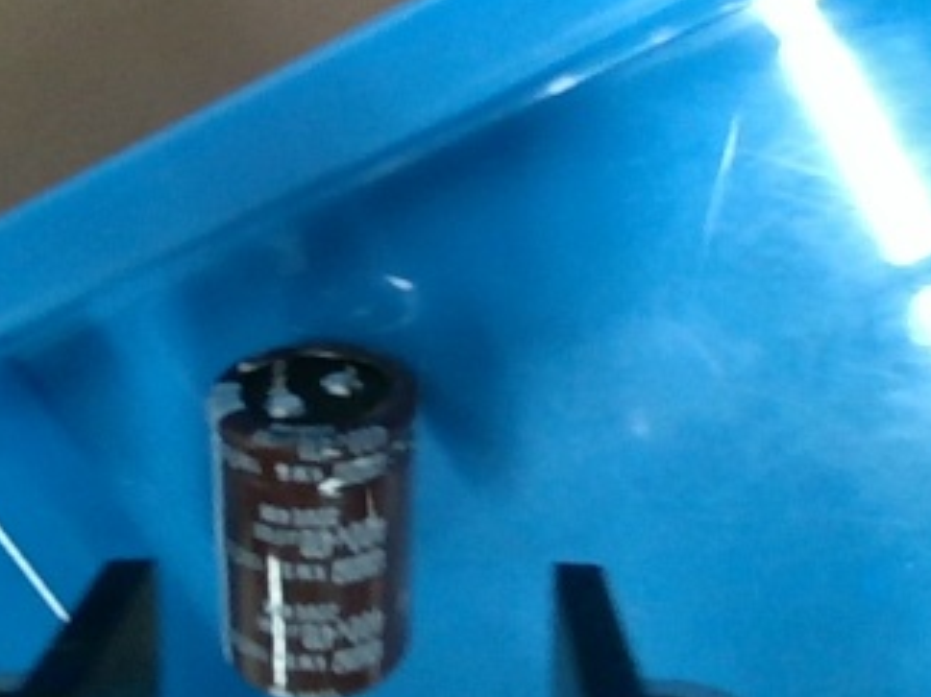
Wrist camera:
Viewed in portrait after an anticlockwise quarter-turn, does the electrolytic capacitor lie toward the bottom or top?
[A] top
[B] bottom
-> [B] bottom
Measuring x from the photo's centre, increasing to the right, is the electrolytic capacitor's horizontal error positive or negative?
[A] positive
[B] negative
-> [B] negative
